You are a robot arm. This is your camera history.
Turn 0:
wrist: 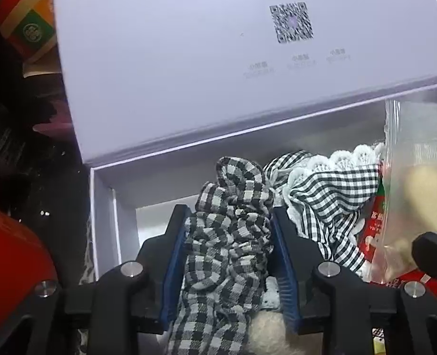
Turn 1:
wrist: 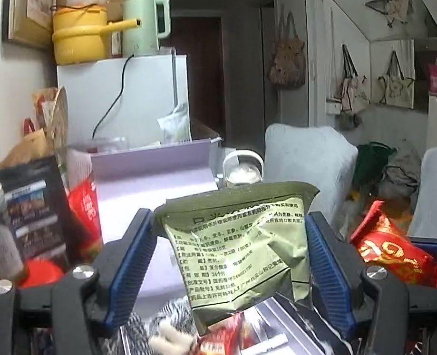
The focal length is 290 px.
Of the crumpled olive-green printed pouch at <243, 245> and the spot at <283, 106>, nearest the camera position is the crumpled olive-green printed pouch at <243, 245>.
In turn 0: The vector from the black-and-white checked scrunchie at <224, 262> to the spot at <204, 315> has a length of 2.0 cm.
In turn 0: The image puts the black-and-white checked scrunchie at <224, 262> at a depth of 9.8 cm.
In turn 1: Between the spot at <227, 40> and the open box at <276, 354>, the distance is 399.4 cm.
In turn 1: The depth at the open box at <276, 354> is 35.6 cm.
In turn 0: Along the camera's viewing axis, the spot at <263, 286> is 9.4 cm out.
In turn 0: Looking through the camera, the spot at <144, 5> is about 11.3 cm away.
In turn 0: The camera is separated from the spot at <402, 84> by 13.0 cm.
